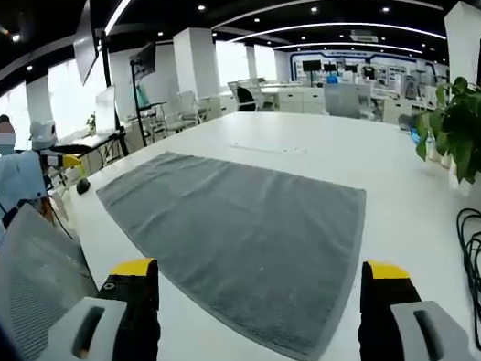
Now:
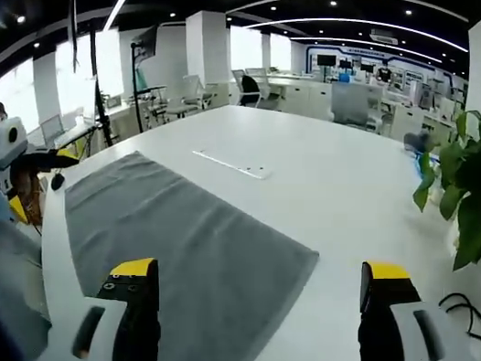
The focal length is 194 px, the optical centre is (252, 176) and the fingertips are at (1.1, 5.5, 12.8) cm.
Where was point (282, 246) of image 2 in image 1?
[338, 189]
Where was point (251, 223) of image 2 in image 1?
[309, 180]
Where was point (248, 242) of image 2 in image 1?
[313, 191]
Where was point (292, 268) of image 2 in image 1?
[351, 201]
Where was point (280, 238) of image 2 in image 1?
[334, 185]
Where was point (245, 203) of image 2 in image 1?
[296, 170]
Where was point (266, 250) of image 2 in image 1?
[329, 194]
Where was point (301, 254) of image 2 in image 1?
[353, 192]
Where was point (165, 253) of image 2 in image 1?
[244, 212]
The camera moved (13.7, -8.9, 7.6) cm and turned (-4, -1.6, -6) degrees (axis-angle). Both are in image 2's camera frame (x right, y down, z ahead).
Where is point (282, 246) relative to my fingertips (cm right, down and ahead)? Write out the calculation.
Match in image 1: (338, 189)
Lens distortion: too large to triangulate
Depth by eye ≈ 28.9 cm
Right of the camera ≈ 4.7 cm
Down from the camera ≈ 11.0 cm
From the fingertips = (right, down, depth) - fingertips = (4.7, 11.0, 28.9) - (1.1, 5.5, 12.8) = (3.6, 5.5, 16.1) cm
Would closing now pinch that exact spot? no
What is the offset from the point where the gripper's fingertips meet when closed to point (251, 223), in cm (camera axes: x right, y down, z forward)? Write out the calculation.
Match in image 1: (309, 180)
Lens distortion: small
Corrected for the turn = (309, 180) rotated by (4, 1.6, 6) degrees = (315, 173)
Disparity in x = 315 - 251 = 64 px
Pixels from centre = 315 - 252 = 63 px
Depth = (focal length * move right - pixels from centre * move ahead) / disparity = (194 * 13.7 - 63 * 7.6) / 64 = (2657.8 - 478.8) / 64 = 2179 / 64 = 34.0 cm
Right of the camera ≈ -0.3 cm
Down from the camera ≈ 8.4 cm
From the fingertips = (right, down, depth) - fingertips = (-0.3, 8.4, 34.0) - (1.1, 5.5, 12.8) = (-1.4, 2.9, 21.2) cm
Would closing now pinch that exact spot? no
